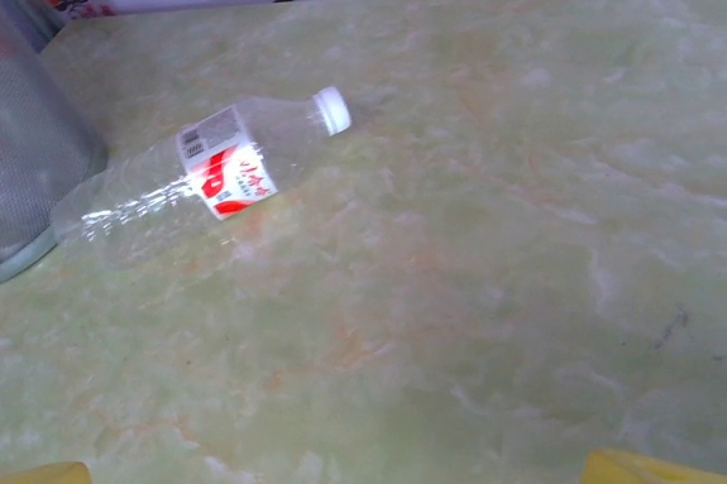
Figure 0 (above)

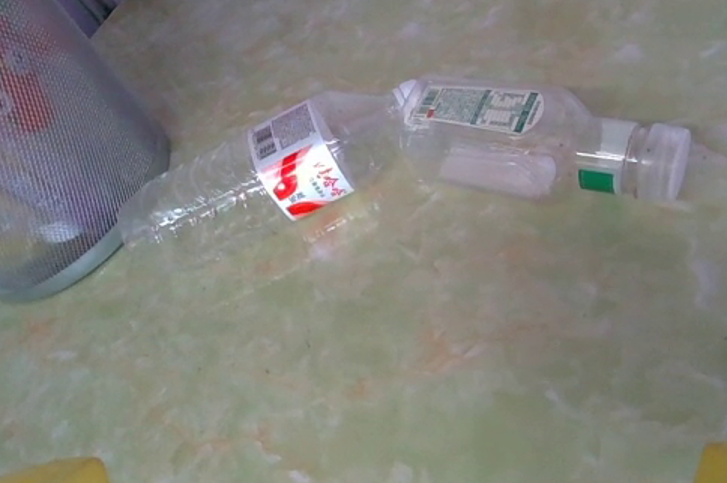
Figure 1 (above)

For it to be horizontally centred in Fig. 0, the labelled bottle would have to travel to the right.
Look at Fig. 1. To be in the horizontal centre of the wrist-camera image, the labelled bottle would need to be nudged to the left.
